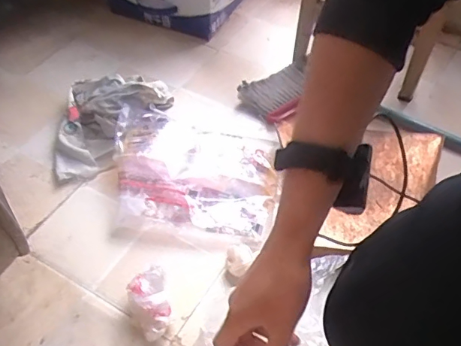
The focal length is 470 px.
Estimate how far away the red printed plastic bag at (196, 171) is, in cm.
81.1
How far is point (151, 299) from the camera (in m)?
0.654
